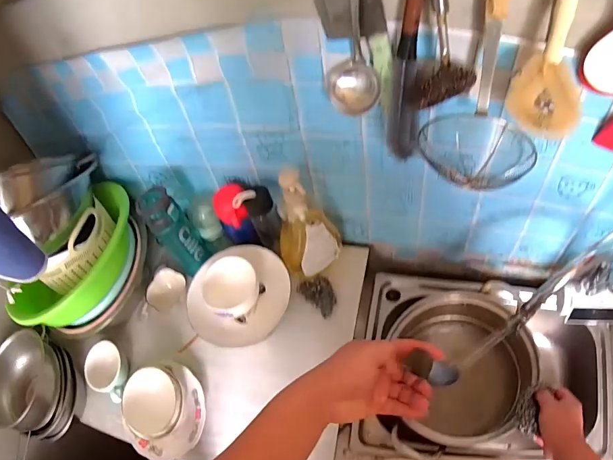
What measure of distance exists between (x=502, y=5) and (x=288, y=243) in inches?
21.70

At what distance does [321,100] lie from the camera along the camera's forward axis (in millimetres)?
588

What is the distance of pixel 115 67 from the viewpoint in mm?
595

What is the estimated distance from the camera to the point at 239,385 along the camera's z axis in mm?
758

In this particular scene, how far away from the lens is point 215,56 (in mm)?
565

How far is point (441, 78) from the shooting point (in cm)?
43.4

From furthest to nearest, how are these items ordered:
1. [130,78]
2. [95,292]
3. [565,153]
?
[95,292] → [130,78] → [565,153]

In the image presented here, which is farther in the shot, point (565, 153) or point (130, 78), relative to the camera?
point (130, 78)

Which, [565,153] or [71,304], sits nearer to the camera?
[565,153]

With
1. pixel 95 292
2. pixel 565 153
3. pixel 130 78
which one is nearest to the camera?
pixel 565 153

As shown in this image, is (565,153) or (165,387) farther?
(165,387)

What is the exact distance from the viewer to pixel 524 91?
16.12 inches

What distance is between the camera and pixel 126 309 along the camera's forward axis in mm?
824

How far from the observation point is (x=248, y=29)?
510 millimetres

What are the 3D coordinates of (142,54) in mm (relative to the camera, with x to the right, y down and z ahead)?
(-266, -269, 567)

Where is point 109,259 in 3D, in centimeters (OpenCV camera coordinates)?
(-37.5, 4.5, 71.4)

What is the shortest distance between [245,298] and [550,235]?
57.5 centimetres

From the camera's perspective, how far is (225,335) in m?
0.725

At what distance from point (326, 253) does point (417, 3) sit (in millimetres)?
512

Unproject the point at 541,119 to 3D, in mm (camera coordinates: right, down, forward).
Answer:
(268, -139, 420)

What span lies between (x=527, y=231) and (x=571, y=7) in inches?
18.71

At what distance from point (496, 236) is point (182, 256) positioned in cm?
62.6

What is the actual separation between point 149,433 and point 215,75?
612 millimetres
